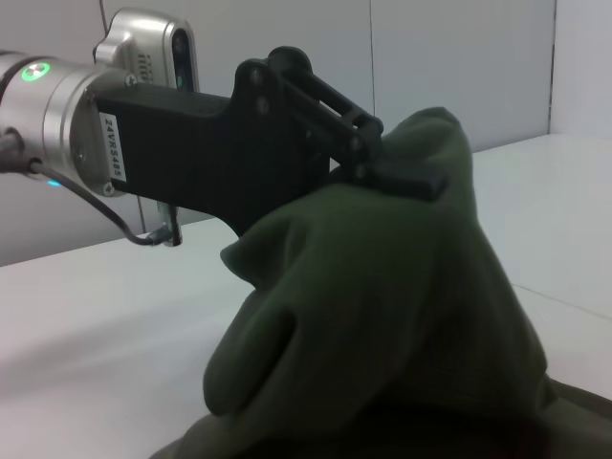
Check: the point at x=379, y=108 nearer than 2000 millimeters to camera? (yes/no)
yes

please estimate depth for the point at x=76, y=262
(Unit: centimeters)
The camera is 67.2 centimeters from the point at x=76, y=262.

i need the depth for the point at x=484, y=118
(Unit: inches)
That's 41.8 inches.

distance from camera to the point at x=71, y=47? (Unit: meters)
That's 0.706 meters.

